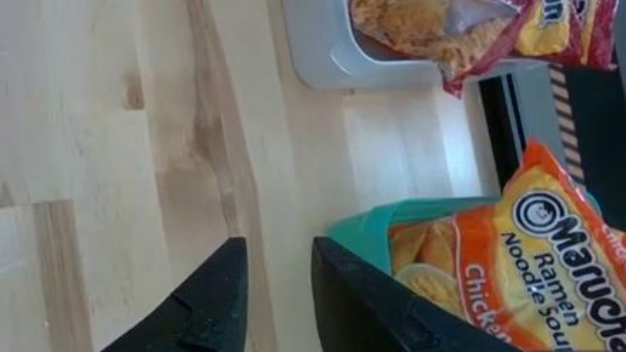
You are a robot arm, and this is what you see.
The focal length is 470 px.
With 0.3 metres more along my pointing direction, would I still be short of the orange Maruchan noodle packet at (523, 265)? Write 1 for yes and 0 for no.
0
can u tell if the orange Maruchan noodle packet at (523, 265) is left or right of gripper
right
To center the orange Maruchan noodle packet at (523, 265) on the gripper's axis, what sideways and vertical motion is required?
0.129 metres to the right and 0.063 metres down
